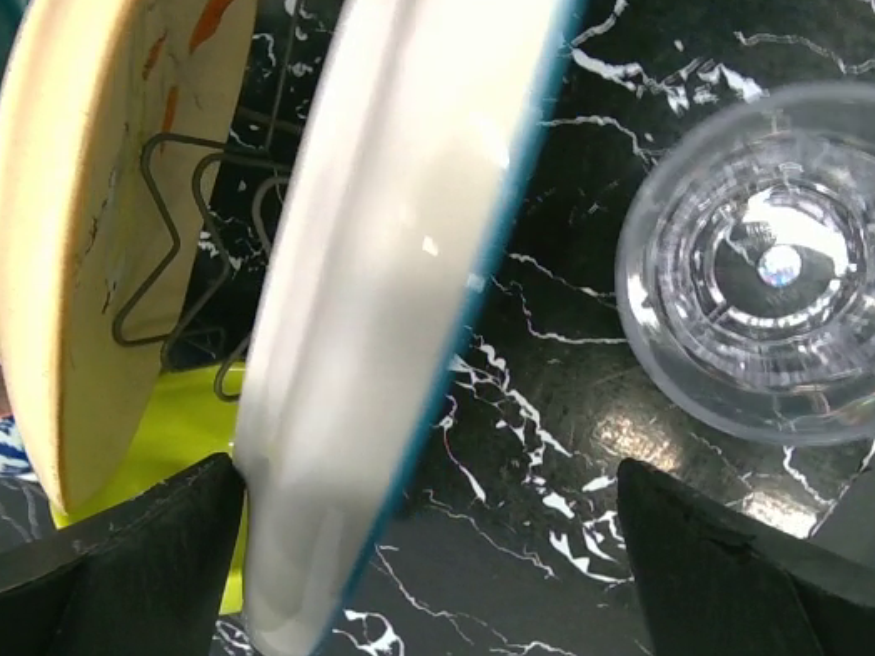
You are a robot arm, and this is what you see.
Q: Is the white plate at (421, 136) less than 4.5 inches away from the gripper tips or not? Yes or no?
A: Yes
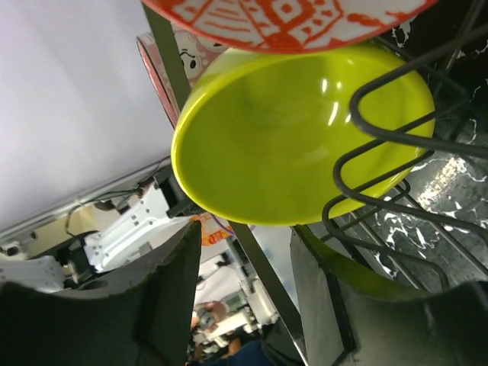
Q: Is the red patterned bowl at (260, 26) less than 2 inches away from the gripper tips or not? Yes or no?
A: No
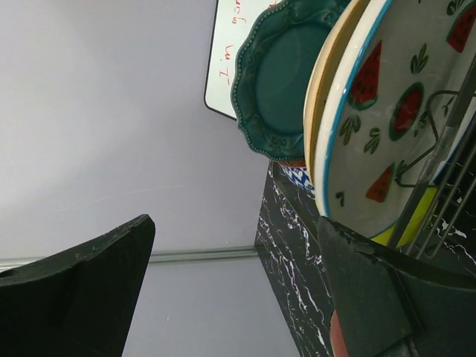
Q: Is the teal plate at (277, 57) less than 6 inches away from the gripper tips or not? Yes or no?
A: No
